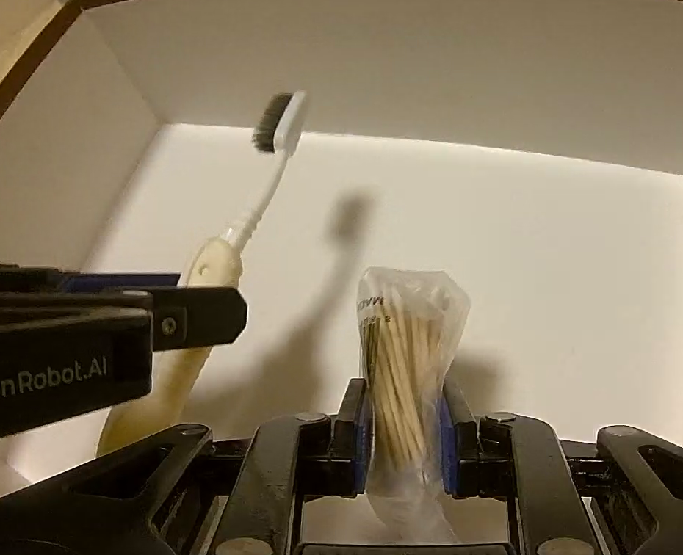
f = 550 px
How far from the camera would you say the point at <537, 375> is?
Maybe 210 millimeters.
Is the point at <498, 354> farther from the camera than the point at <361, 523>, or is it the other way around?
The point at <498, 354>, it's more distant.
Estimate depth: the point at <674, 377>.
Somewhere near 191 millimeters.
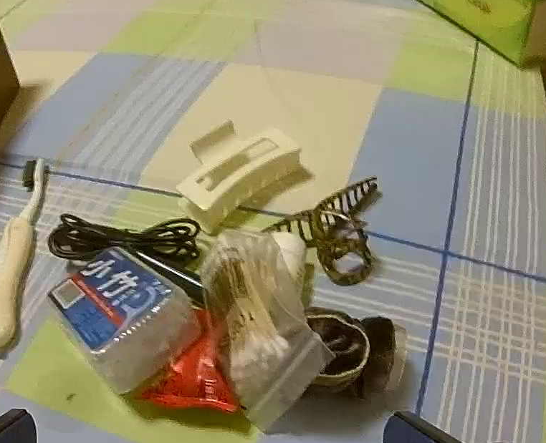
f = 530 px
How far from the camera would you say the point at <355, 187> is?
Maybe 347 millimeters.
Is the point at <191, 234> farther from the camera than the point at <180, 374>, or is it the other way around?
The point at <191, 234>, it's more distant.
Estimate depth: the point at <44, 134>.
Somewhere near 428 millimeters.
